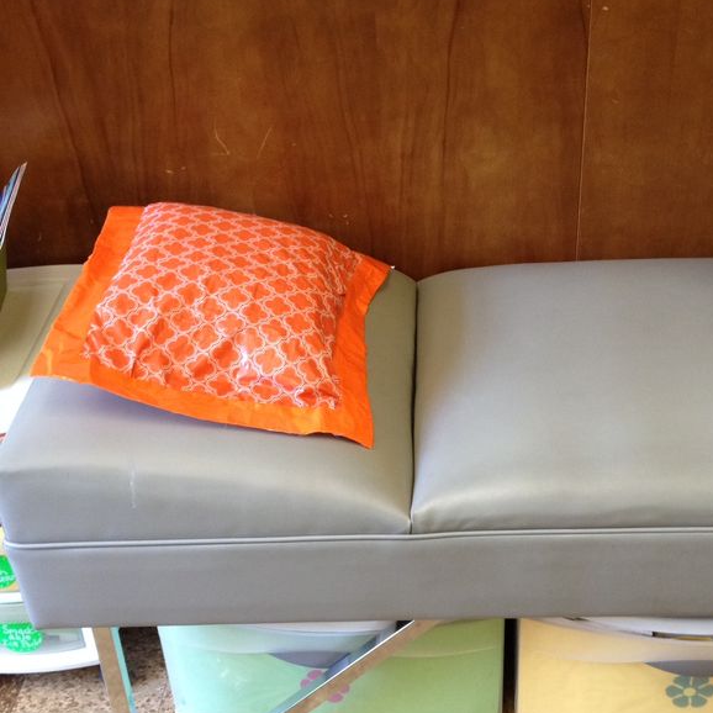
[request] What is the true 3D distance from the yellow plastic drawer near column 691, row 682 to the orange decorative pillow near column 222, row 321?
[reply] 2.4 feet
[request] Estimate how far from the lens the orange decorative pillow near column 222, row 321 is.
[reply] 5.9 feet
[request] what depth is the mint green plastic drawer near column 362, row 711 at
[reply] 6.6 feet
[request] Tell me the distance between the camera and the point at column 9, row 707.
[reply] 6.9 feet
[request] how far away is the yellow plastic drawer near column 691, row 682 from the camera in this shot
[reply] 6.4 feet
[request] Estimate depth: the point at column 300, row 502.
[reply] 5.7 feet
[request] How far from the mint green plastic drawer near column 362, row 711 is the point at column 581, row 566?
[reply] 1.3 feet
